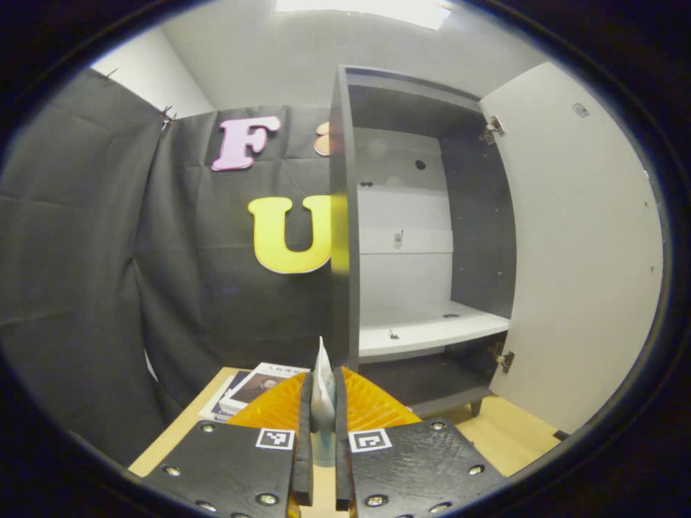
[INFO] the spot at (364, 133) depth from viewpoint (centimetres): 63.9
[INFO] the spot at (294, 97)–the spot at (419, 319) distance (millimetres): 2670
